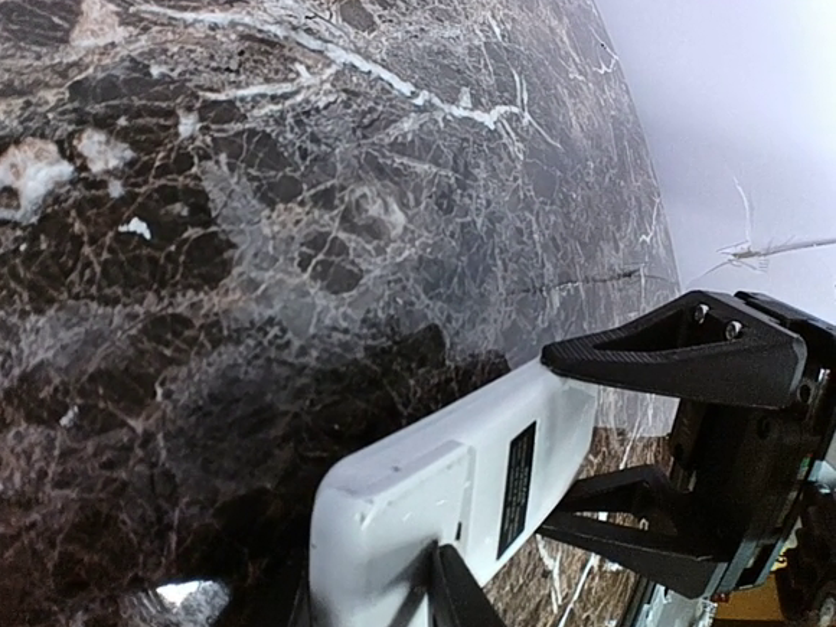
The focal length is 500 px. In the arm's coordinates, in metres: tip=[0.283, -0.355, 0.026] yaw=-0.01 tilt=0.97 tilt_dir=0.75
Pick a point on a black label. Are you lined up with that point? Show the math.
Black label: pixel (523, 444)
Where the gripper would land if lowered vertically: (374, 568)
Error right in the picture: about 0.043 m
Error up in the picture: about 0.022 m
Picture right, in the arm's axes = (cos(yaw), sin(yaw)) = (cos(-0.01), sin(-0.01)) = (1.000, -0.010)
Picture up, in the arm's axes = (-sin(yaw), cos(yaw)) = (0.010, 1.000)
Move = error right * picture right + error up * picture up = 0.043 * (1.000, -0.010) + 0.022 * (0.010, 1.000) = (0.043, 0.022) m
Target = tip + move = (0.283, -0.355) + (0.043, 0.022) = (0.326, -0.333) m
Length of the move = sqrt(0.043^2 + 0.022^2) = 0.048 m
Lined up (within 0.02 m)? 0.048 >= 0.02, so no
